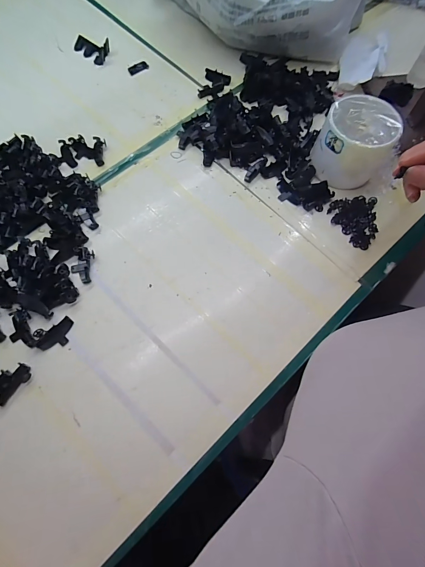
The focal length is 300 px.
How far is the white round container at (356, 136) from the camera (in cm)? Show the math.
Edges: (375, 96), (334, 188)
Physical size ≈ 12.8 cm
Apparent size = √((375 - 334)² + (188 - 96)²) = 101 px
Depth = focal length · physical size / apparent size = 300 · 12.8 / 101 = 38.0 cm
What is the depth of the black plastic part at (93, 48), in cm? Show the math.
Edges: (73, 49), (109, 49)
Physical size ≈ 5.7 cm
Apparent size = 109 - 73 = 36 px
Depth = focal length · physical size / apparent size = 300 · 5.7 / 36 = 47.5 cm
